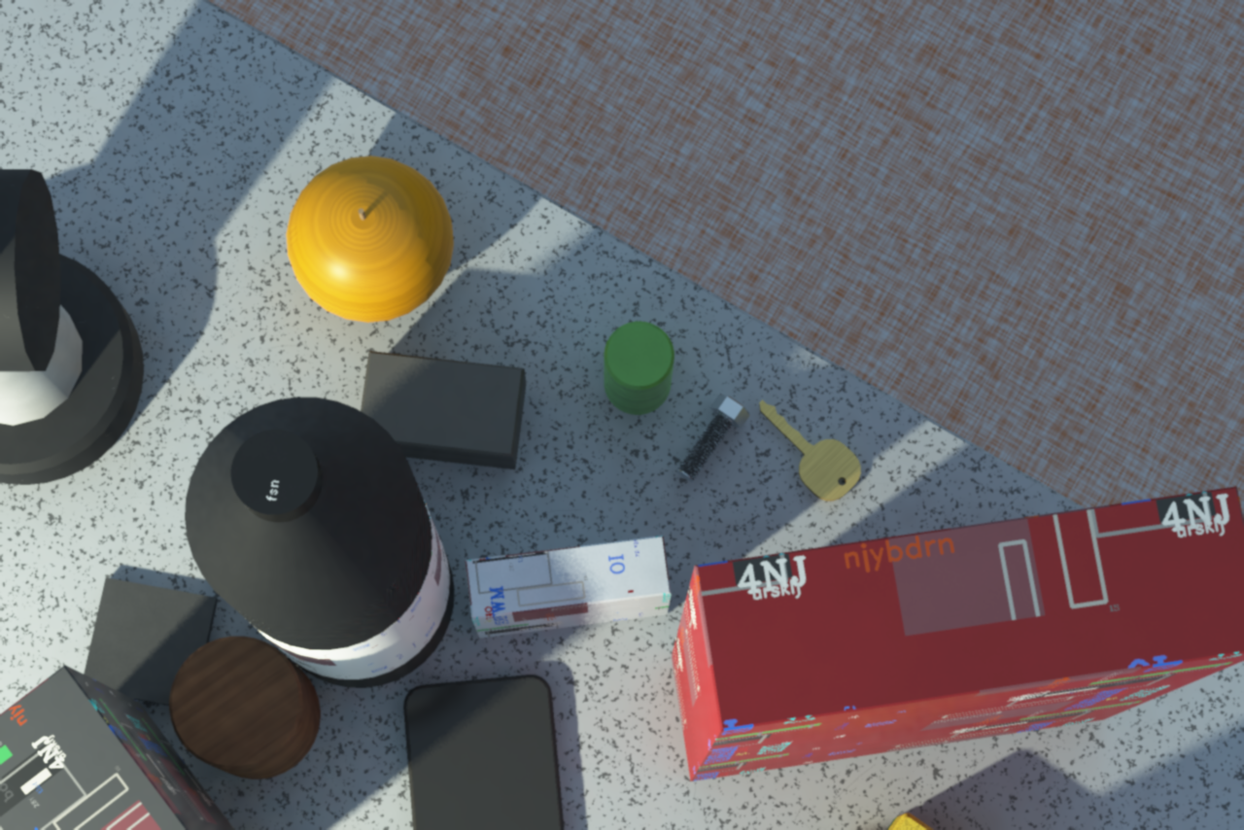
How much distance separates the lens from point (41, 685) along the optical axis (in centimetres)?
97.3

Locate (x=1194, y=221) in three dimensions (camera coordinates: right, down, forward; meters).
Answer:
(0.472, -0.160, 2.003)

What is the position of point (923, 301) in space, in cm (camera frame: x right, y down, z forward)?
(24.7, -9.2, 198.6)

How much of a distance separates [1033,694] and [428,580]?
256 millimetres

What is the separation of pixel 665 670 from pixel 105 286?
1.043 feet

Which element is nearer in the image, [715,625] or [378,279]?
[715,625]

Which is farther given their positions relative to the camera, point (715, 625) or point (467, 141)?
point (467, 141)

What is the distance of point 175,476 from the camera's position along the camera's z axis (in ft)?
3.786

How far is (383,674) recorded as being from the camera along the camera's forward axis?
3.600 ft

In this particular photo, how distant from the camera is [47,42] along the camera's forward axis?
119.9 cm

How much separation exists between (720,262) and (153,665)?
3.097ft

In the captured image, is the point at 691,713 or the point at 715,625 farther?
the point at 691,713

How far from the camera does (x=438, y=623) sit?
1096mm

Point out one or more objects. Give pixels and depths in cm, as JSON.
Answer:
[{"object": "box", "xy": [956, 632], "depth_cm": 85.1}, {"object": "key", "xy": [819, 460], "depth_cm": 115.5}]

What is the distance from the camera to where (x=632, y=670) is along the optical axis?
1.137 meters

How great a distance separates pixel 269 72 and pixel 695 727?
406 millimetres

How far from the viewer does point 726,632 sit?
2.790 feet

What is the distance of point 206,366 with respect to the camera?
1165mm
